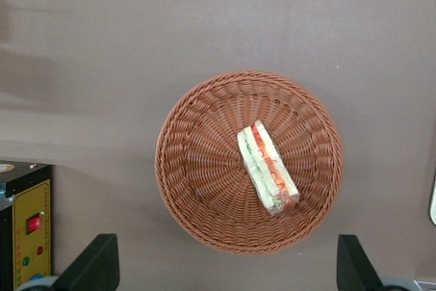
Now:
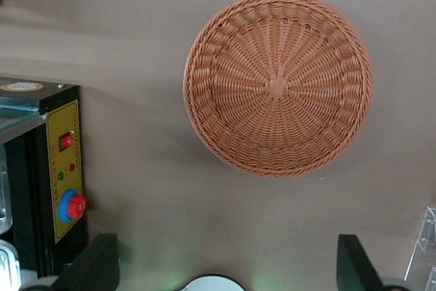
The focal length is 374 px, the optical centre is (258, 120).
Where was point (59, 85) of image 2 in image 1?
[31, 165]
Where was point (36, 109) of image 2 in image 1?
[2, 192]
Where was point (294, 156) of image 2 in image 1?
[271, 231]
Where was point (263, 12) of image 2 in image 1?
[232, 89]
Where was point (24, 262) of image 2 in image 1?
out of view
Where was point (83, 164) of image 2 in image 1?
[52, 246]
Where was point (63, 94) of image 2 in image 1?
[33, 175]
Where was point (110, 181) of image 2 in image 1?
hidden
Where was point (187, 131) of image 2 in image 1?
[161, 208]
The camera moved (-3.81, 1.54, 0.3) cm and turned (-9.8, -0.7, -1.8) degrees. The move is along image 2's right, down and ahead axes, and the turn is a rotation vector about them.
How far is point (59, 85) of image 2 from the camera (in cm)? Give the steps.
In image 1: (31, 165)
Lens distortion: small
With the camera's turn undone = (31, 165) rotated by (9.8, 0.7, 1.8) degrees = (38, 94)
Parallax in x = 38 - 59 = -21 px
Pixels from centre = 38 - 258 = -220 px
Depth = (focal length * move right - pixels from centre * move ahead) / parallax = (374 * (-3.81) - (-220) * 0.3) / (-21) = (-1424.94 - (-66)) / (-21) = -1358.94 / (-21) = 64.7 cm
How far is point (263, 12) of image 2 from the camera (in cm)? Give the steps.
In image 1: (232, 89)
Lens distortion: small
With the camera's turn undone = (232, 89) rotated by (9.8, 0.7, 1.8) degrees = (238, 22)
Parallax in x = 238 - 263 = -25 px
Pixels from centre = 238 - 258 = -20 px
Depth = (focal length * move right - pixels from centre * move ahead) / parallax = (374 * (-3.81) - (-20) * 0.3) / (-25) = (-1424.94 - (-6)) / (-25) = -1418.94 / (-25) = 56.8 cm
